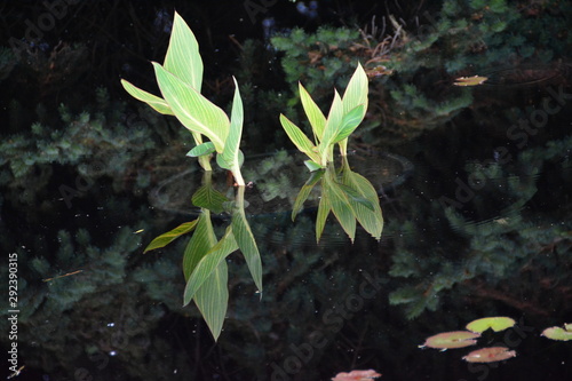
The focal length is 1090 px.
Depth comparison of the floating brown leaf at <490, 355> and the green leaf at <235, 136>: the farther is the green leaf.
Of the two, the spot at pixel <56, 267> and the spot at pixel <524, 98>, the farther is the spot at pixel <524, 98>.
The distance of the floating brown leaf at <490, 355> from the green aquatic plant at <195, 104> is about 3.4 feet.
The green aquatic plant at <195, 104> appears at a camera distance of 8.9 feet.
